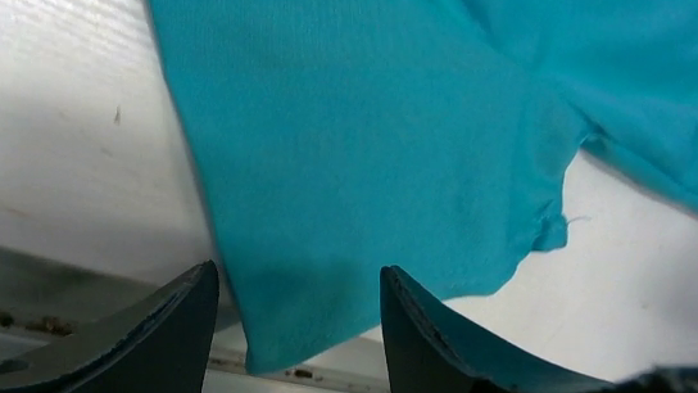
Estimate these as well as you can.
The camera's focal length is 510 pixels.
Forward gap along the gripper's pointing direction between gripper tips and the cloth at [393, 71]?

5.8 centimeters from the fingertips.

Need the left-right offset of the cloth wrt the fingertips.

That's 2.9 centimeters right.

